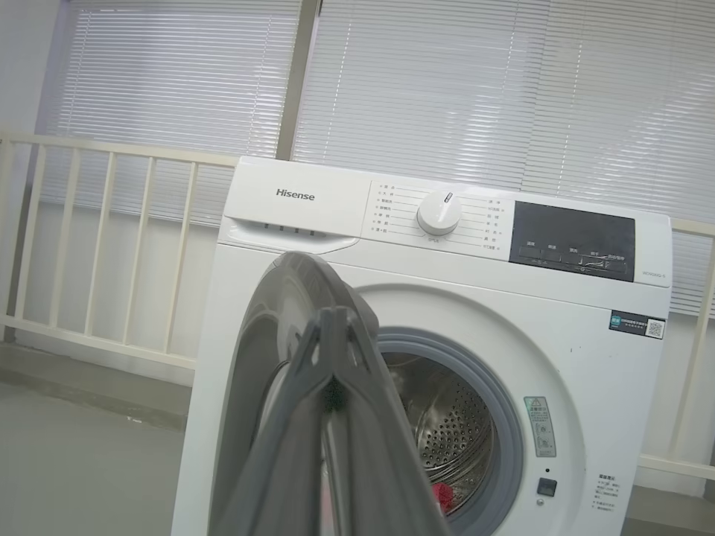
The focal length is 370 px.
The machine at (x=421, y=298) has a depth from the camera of 50.0 centimeters.
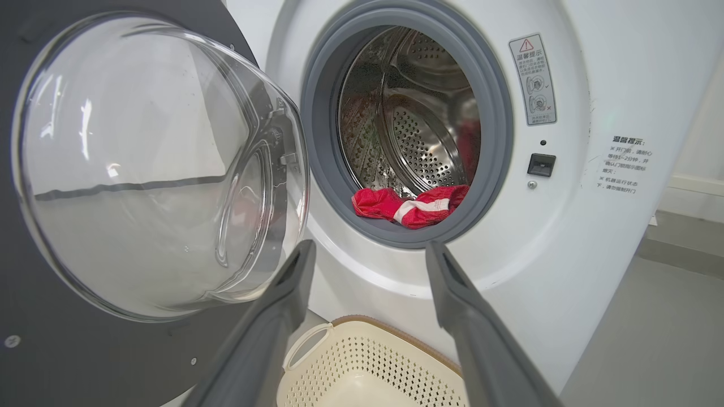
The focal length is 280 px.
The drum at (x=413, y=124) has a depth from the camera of 75.6 centimeters.
